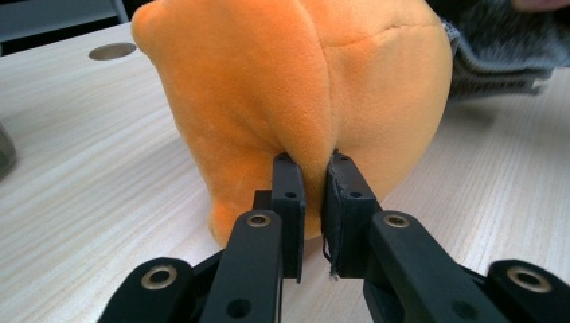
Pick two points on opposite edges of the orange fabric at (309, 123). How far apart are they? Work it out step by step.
True span ≈ 10.4 cm
Endpoints: (176, 123), (438, 123)
Span in the image = 438 − 176 = 262 px
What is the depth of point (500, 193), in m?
0.162
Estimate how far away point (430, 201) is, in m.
0.159
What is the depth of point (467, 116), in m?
0.218
